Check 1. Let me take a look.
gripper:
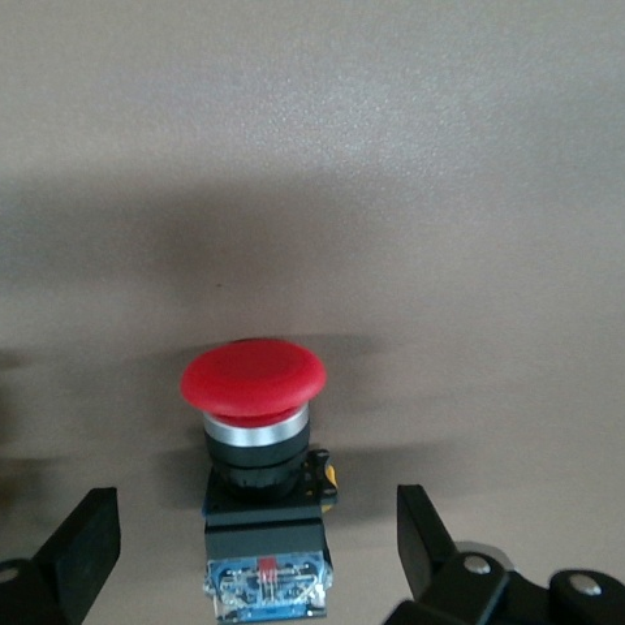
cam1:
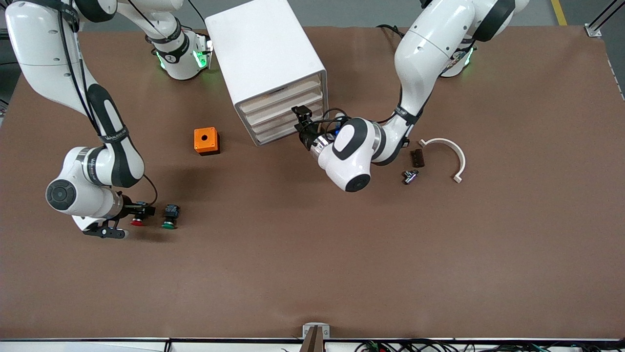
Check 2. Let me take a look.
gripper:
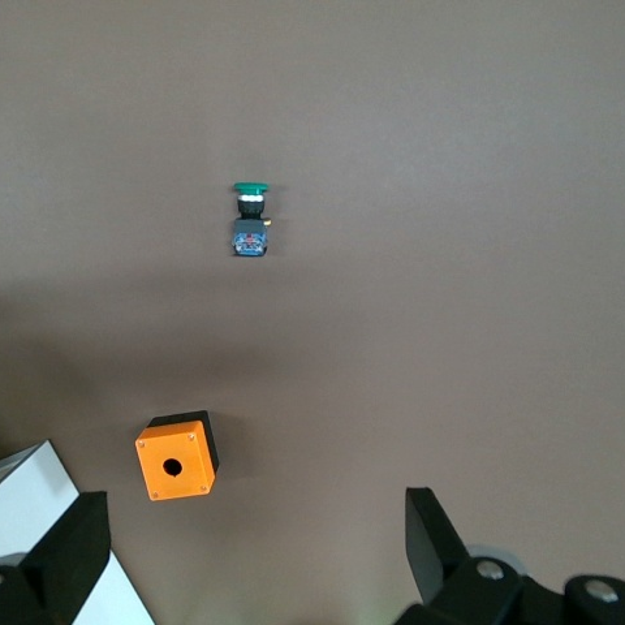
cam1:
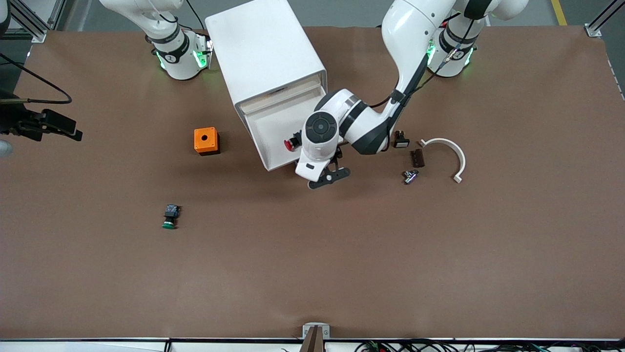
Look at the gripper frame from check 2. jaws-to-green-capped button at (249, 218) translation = 31 mm left, 119 mm up, 405 mm forward.
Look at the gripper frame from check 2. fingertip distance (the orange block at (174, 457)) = 434 mm.
